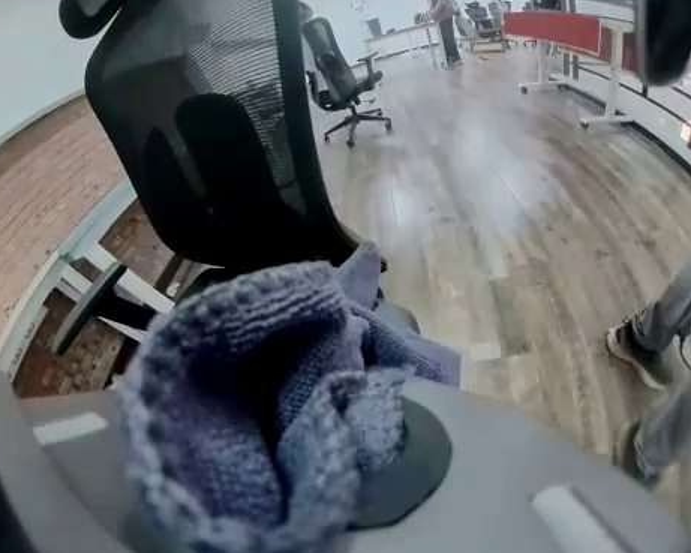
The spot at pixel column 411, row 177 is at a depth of one hundred twenty-four centimetres.
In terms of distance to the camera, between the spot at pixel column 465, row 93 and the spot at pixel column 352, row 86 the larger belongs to the spot at pixel column 465, row 93.
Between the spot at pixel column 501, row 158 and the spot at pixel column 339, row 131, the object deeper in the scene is the spot at pixel column 339, row 131.
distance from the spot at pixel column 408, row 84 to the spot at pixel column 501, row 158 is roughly two hundred twenty-three centimetres
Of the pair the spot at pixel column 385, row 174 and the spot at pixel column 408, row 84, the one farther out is the spot at pixel column 408, row 84.
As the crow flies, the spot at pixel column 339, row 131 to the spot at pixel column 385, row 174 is one hundred eleven centimetres.
